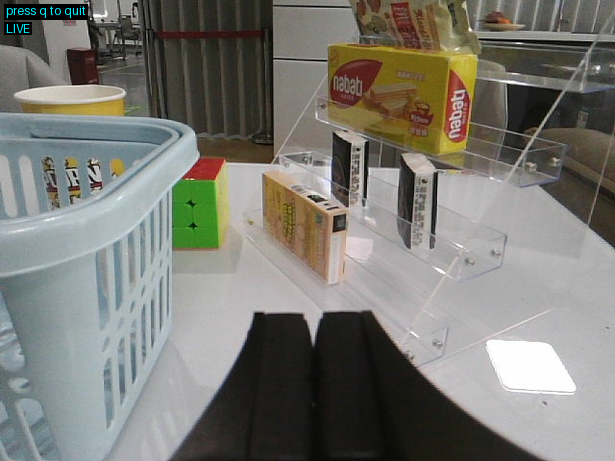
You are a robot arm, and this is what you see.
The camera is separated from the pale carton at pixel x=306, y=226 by 20.3 in.
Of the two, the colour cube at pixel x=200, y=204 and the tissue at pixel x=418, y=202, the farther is the colour cube.
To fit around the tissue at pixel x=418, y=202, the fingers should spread 1.3 in.
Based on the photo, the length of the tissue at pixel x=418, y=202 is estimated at 3.3 in.
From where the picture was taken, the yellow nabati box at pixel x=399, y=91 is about 19.0 in away.
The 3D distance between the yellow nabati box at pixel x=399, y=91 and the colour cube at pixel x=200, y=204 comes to 10.1 in.
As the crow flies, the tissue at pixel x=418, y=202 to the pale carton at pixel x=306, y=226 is 5.7 in.
